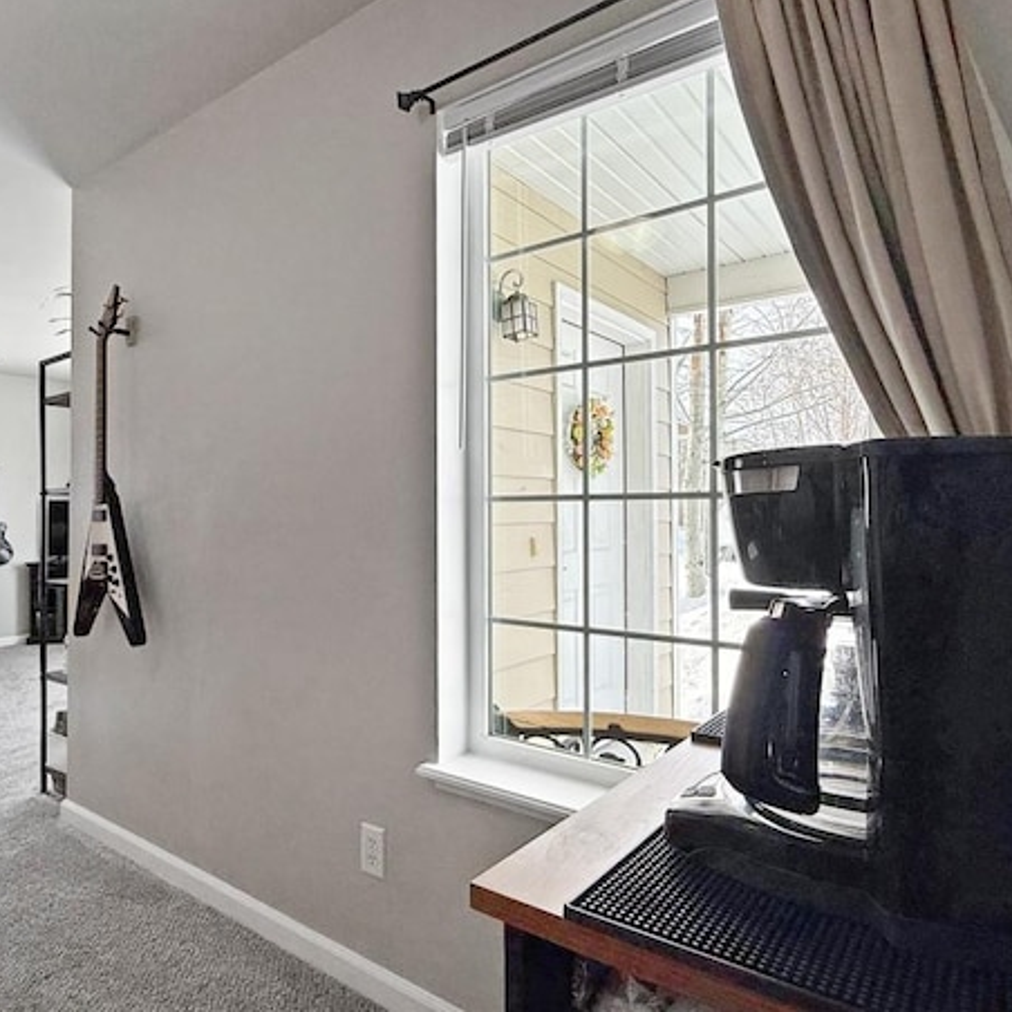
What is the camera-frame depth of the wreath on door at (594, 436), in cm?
172.6
